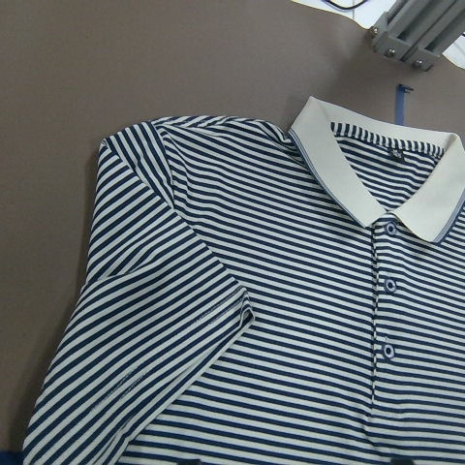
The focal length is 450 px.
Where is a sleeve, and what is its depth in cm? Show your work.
Location: (161, 309)
Opposite edges: (82, 291), (241, 333)
Apparent size = √((241 - 82)² + (333 - 291)²) = 164 px
Physical size ≈ 10.0 cm
Distance from the camera = focal length · physical size / apparent size = 450 · 10.0 / 164 = 27.4 cm
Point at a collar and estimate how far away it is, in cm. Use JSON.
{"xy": [428, 213], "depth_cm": 37.4}
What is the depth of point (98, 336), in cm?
25.8
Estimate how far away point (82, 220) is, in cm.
28.4
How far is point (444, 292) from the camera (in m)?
0.36
